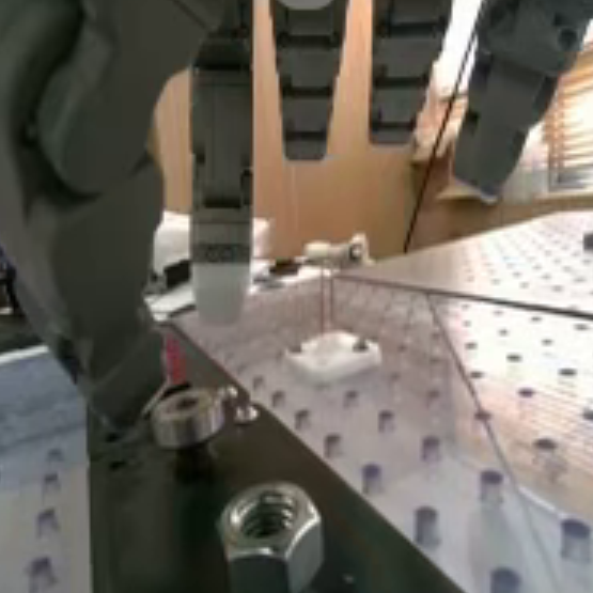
Q: At which pixel can you see a bearing, and how far away, in millimeters?
A: <187, 418>, 135 mm
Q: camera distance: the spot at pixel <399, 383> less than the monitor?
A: This photo doesn't show any monitor.
Q: is there a hex nut here
A: Yes
